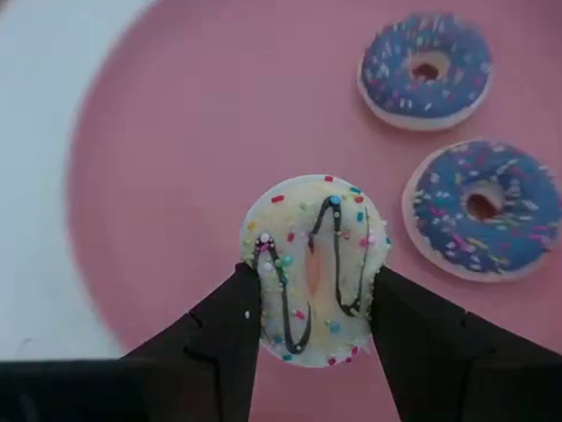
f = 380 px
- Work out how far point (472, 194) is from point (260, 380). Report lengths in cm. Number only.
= 9.3
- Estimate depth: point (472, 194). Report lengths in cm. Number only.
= 12.2
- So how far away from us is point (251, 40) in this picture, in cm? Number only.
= 15.5
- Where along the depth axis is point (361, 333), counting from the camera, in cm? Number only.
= 9.9
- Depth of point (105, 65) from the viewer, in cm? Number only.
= 14.5
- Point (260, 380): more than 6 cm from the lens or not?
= Yes
